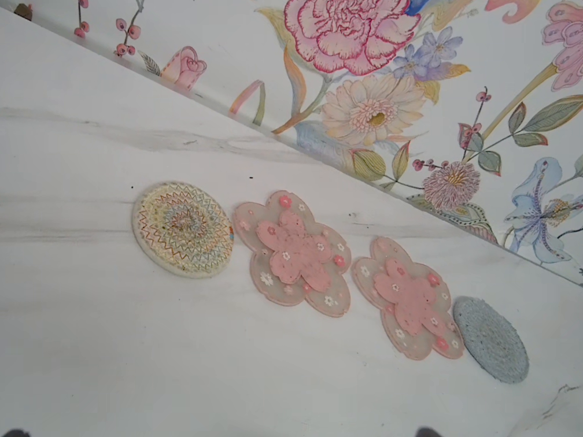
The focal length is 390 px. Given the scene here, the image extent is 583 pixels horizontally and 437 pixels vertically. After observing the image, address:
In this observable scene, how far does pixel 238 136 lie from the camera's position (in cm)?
51.3

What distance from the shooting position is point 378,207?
59.0cm

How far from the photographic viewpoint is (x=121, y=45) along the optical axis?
503 millimetres

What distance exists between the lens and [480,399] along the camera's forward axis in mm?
459

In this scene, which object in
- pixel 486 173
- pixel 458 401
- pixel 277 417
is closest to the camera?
pixel 277 417

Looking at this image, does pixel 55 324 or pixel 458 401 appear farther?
pixel 458 401

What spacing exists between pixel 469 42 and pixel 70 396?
57.2 cm

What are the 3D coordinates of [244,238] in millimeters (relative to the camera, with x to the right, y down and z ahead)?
(-52, 19, 405)

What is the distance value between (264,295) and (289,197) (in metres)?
0.14

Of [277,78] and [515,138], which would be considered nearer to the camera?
[277,78]

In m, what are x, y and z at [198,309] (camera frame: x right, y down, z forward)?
(-0.083, 0.074, 0.330)

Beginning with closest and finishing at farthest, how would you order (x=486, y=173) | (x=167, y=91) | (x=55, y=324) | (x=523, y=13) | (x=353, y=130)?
1. (x=55, y=324)
2. (x=167, y=91)
3. (x=523, y=13)
4. (x=353, y=130)
5. (x=486, y=173)

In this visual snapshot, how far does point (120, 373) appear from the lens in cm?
26.2

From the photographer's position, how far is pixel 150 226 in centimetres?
34.5

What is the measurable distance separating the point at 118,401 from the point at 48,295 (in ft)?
0.30

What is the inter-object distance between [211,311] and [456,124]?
460 mm

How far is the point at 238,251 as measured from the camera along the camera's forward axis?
0.39m

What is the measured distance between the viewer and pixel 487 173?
679mm

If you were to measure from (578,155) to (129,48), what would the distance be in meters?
0.67

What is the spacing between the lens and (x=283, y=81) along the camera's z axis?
1.818 feet

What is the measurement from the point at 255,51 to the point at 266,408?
16.22 inches

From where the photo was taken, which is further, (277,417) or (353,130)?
(353,130)

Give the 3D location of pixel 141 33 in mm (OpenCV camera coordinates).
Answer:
(-200, -229, 496)
